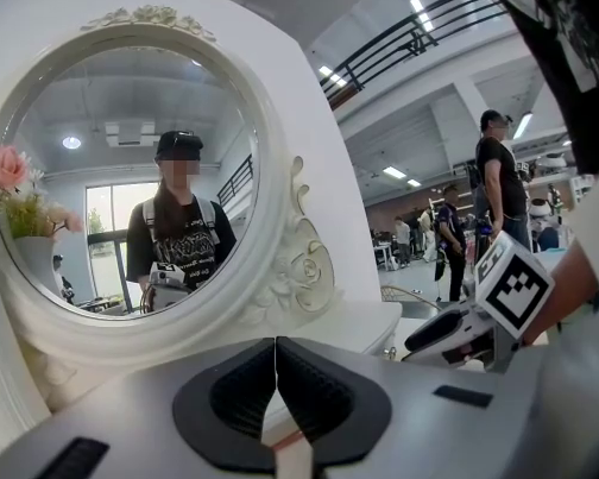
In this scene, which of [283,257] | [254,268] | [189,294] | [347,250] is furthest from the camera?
[347,250]

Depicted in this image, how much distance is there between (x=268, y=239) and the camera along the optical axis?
0.267m

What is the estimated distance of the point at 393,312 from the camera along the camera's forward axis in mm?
281

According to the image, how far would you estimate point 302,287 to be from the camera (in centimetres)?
29.6

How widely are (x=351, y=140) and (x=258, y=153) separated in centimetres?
292.2

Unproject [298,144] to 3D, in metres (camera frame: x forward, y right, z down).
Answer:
(0.410, 0.002, -0.230)

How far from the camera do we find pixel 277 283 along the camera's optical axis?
283mm

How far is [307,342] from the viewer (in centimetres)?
9.2

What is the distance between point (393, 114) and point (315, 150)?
256.5cm

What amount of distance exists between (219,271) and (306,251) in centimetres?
16.8

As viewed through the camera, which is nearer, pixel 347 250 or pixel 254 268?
pixel 254 268

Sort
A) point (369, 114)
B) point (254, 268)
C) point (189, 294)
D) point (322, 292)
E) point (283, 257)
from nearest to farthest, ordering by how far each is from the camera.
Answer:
point (189, 294), point (254, 268), point (283, 257), point (322, 292), point (369, 114)

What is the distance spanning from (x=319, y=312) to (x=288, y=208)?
0.666 feet

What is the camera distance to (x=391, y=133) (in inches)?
108.02

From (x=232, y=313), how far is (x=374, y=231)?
17.290ft

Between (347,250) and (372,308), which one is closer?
(372,308)

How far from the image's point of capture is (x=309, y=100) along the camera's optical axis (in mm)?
529

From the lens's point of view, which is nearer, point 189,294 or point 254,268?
point 189,294

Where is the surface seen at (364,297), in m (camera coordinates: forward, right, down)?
(0.503, 0.193, 0.168)

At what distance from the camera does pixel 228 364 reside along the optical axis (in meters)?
0.067

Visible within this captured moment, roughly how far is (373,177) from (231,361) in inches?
191.12

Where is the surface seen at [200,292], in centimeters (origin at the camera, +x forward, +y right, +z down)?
(19.7, -12.4, 6.7)

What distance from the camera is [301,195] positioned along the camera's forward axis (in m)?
0.347
